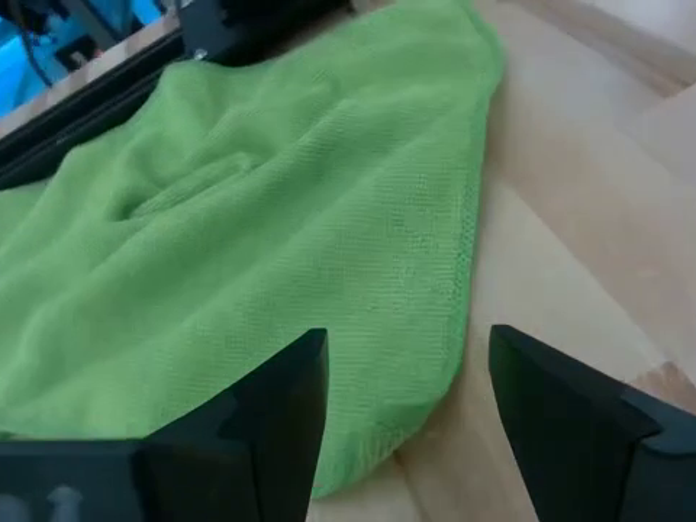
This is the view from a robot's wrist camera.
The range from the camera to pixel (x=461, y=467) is 11.9 cm.
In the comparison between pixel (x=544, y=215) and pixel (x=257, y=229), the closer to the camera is pixel (x=544, y=215).
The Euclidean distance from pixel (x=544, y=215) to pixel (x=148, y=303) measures 16.2 cm.
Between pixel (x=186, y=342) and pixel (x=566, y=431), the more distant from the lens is pixel (x=186, y=342).
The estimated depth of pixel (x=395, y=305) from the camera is 15.4 cm.
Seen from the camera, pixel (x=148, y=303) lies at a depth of 20.3 cm.
